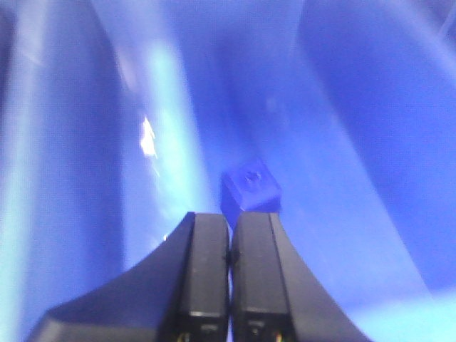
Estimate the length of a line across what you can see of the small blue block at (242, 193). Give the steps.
Physical size ≈ 6.2 cm
Opposite edges: (220, 202), (276, 180)
Size in pixels = √((276 - 220)² + (202 - 180)²) = 60 px
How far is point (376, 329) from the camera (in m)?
0.197
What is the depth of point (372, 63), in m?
0.393
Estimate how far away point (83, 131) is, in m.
0.348
